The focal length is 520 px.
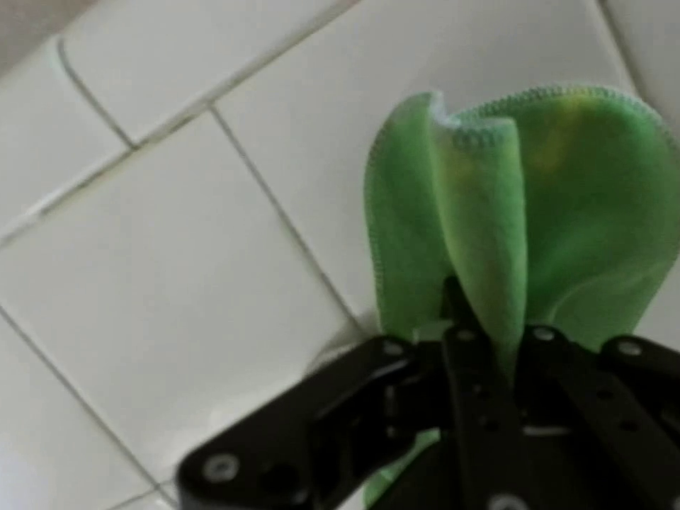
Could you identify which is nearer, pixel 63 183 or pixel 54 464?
pixel 63 183

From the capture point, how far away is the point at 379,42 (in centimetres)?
14.9

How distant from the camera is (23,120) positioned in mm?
173

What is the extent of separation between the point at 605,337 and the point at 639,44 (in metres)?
0.087

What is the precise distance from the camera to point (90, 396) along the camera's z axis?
20.8 centimetres

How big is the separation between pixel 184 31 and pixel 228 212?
0.055 m

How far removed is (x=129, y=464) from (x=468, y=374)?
0.172 metres

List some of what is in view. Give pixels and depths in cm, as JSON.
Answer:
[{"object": "cloth", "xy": [601, 191], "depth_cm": 14.1}]

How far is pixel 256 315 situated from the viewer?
0.612 ft

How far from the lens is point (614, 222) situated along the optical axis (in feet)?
0.469

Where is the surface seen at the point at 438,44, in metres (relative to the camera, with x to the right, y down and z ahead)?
(0.028, -0.060, 0.147)

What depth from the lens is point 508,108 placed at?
14.1 cm

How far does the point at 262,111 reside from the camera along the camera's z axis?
0.529 ft

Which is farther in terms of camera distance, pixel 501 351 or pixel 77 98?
pixel 77 98

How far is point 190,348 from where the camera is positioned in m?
0.195

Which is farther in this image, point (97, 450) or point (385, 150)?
point (97, 450)

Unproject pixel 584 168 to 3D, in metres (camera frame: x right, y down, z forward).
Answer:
(0.068, -0.024, 0.139)

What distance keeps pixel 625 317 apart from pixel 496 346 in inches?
2.05
